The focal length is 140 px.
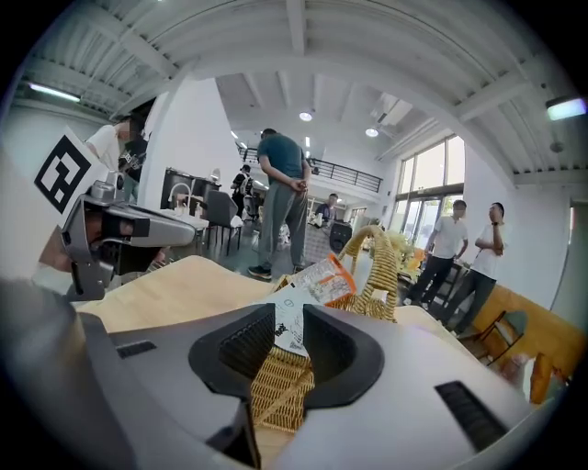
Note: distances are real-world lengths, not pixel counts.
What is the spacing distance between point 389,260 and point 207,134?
361.8 cm

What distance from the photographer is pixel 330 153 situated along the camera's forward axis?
5.342 meters

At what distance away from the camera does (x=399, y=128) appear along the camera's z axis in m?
3.437

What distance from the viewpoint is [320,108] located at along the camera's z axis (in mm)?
4169

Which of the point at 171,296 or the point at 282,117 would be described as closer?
the point at 171,296

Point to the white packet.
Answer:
[291,323]

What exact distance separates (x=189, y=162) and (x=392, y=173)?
6.515 meters

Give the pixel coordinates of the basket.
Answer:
(277,390)

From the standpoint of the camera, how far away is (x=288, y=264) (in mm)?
2091

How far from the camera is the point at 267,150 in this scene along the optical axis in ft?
3.729

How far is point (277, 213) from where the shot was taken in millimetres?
1282

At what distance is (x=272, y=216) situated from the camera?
1.290 metres

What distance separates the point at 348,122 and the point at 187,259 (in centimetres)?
659.2

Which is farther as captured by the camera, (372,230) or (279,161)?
(279,161)

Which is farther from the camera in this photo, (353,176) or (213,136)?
(353,176)

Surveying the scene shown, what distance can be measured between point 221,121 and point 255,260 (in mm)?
3413

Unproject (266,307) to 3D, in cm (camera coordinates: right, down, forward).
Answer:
(-1.9, 5.4, 9.8)

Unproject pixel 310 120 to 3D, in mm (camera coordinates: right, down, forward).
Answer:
(789, -4650, 4626)

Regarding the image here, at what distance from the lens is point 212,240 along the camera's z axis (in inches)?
81.66
